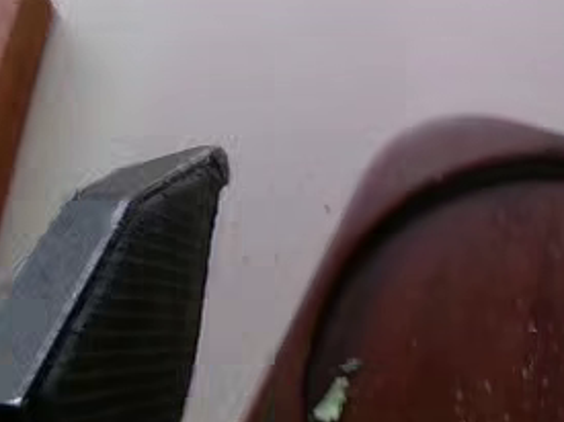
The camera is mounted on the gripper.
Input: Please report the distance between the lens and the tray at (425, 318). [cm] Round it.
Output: 14
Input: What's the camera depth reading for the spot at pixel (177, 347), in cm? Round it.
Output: 9
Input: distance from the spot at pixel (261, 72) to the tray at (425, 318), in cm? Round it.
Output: 6
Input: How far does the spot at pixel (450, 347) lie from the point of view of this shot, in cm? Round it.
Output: 14
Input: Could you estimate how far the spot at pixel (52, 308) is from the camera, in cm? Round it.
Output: 7
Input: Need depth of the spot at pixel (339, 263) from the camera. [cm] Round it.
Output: 14
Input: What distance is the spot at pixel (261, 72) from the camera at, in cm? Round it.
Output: 17
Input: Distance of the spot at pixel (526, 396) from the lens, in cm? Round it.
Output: 13
